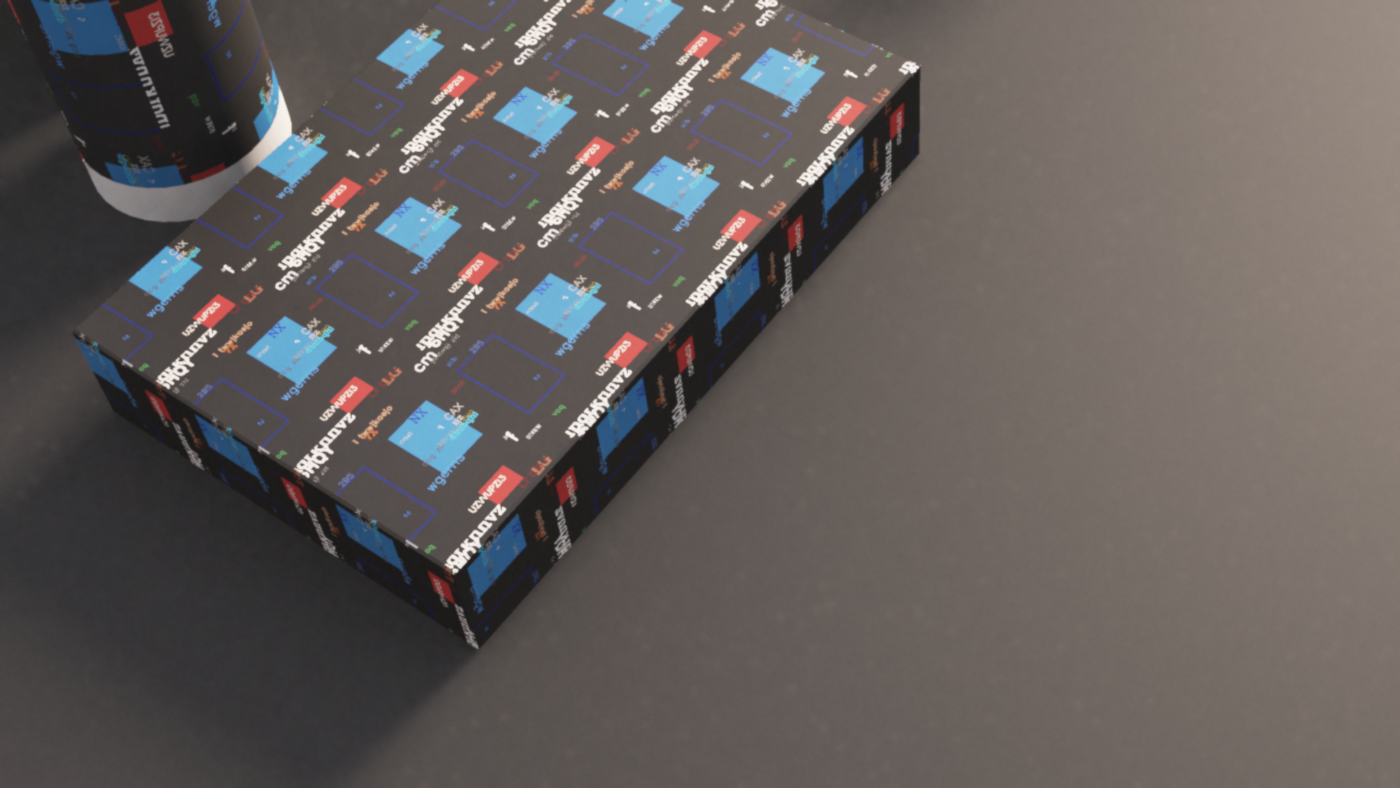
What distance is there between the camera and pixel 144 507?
21.69 inches

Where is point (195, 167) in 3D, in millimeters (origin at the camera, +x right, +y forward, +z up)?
(-148, 597, 66)

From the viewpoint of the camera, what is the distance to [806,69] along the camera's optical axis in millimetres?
577

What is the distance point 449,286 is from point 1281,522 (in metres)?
0.224

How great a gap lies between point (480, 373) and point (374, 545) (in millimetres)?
51

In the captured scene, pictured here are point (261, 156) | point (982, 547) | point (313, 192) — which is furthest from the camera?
point (261, 156)

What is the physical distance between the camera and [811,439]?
1.794 ft

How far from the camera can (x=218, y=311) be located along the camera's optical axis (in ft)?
1.774

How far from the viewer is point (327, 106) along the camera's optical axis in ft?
1.915

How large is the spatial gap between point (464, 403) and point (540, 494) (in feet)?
0.106

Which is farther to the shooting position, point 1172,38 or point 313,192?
point 1172,38

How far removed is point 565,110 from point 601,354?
8.9cm

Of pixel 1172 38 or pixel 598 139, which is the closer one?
pixel 598 139

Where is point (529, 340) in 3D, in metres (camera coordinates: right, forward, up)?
(-0.044, 0.527, 0.014)

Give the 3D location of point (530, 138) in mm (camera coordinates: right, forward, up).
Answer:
(-47, 570, 71)

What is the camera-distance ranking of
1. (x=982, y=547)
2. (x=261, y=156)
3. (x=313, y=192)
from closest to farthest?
(x=982, y=547) < (x=313, y=192) < (x=261, y=156)

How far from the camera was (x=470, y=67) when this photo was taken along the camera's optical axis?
0.589 meters

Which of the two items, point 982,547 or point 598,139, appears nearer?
point 982,547

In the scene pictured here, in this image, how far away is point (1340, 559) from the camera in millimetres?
512

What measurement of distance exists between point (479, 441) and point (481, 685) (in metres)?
0.061

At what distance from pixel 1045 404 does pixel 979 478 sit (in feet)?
0.099

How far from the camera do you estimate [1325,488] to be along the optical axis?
525 millimetres

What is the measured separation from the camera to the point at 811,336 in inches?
22.35
